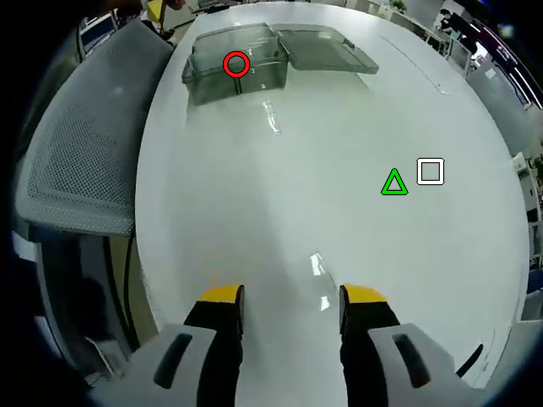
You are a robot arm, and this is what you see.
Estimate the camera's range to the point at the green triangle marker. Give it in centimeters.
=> 15.6 cm
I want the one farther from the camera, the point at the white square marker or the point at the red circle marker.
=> the point at the white square marker
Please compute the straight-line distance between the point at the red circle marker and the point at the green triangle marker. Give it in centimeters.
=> 19.7 cm
